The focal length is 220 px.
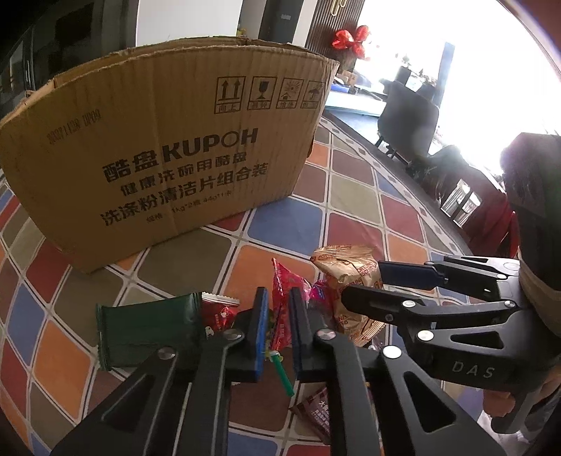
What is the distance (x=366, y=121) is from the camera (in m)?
2.551

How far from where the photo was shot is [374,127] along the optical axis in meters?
2.473

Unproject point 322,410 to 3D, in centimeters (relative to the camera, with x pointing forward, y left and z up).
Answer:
(11.1, -3.0, -11.8)

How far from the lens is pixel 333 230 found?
0.719ft

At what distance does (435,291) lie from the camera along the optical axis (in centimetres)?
19.7

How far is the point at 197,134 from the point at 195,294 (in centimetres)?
11.0

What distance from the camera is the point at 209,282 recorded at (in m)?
0.162

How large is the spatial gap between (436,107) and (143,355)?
135.1 centimetres

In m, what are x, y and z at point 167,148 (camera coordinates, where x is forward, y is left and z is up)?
(0.105, 0.064, 0.052)

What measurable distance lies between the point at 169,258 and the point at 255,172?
4.02 inches

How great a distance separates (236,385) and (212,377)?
9.1 centimetres

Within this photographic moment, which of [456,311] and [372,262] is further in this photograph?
[372,262]

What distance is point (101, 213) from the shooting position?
0.348 ft

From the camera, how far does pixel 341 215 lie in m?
0.236

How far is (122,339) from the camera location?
0.362 ft

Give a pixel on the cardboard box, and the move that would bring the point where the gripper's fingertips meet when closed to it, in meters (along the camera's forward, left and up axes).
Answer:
(168, 158), offset (-0.019, 0.065, 0.083)

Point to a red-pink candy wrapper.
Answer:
(284, 298)

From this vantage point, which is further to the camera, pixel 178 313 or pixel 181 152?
pixel 178 313

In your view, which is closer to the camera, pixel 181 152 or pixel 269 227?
pixel 181 152
